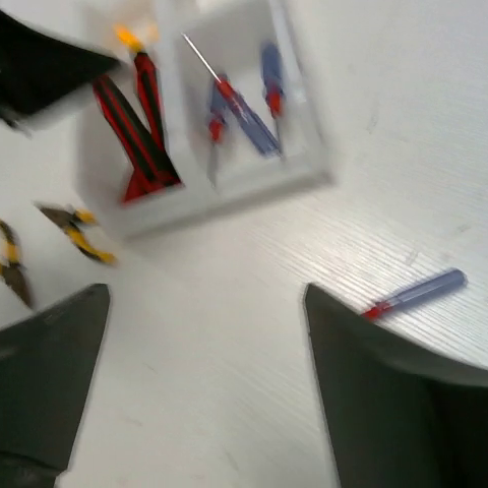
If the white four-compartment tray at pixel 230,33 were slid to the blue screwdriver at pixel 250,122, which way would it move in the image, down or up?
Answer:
down
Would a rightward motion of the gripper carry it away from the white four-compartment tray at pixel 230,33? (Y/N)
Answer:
N.
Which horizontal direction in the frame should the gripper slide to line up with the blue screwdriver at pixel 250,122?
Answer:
right
